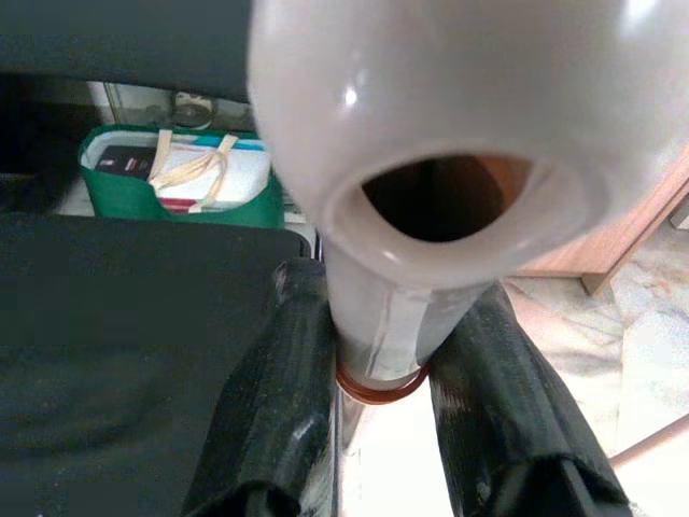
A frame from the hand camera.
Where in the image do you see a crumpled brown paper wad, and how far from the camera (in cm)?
I don't see the crumpled brown paper wad anywhere in the frame.
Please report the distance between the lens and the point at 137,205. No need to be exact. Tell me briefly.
79 centimeters.
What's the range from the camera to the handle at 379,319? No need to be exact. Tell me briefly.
It's 6 centimeters away.
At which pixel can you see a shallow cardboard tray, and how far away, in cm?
The camera can't see the shallow cardboard tray from here.
